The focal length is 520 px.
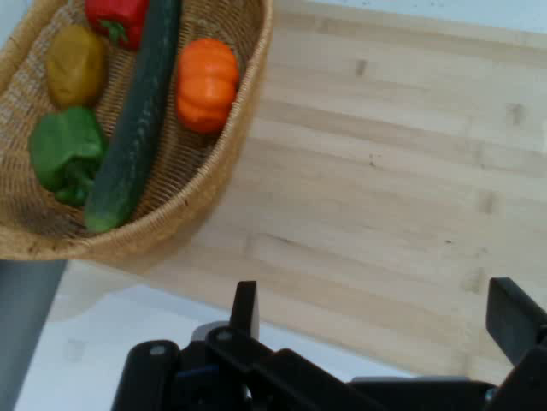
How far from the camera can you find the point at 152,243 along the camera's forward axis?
44.5 cm

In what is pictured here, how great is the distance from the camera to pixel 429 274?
419mm

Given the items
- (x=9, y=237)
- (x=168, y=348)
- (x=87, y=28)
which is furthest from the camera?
(x=87, y=28)

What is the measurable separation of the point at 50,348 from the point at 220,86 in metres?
0.266

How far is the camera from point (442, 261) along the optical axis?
0.422 meters

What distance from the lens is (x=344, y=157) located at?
480mm

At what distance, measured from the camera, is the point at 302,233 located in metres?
0.453

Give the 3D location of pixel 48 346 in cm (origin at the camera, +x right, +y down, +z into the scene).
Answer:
(-19.2, 12.0, 44.4)

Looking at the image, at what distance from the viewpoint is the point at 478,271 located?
0.415 m

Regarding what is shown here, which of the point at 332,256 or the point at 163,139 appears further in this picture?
the point at 163,139

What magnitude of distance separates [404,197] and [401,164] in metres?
0.033

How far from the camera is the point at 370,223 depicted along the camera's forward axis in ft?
1.467

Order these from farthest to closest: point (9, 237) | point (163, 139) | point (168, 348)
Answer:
1. point (163, 139)
2. point (9, 237)
3. point (168, 348)

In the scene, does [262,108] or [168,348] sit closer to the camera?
[168,348]

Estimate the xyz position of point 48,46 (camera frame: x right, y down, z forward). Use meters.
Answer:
(-0.225, -0.158, 0.520)

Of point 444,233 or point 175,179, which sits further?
point 175,179

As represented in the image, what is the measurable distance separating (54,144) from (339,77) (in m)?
0.277

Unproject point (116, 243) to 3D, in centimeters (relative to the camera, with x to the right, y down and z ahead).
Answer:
(-12.3, 3.0, 40.5)

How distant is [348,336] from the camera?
16.02 inches

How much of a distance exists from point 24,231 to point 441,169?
37.4 centimetres

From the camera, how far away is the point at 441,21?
0.533 meters

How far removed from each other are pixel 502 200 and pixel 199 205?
0.257 m

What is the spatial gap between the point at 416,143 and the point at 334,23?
0.171m
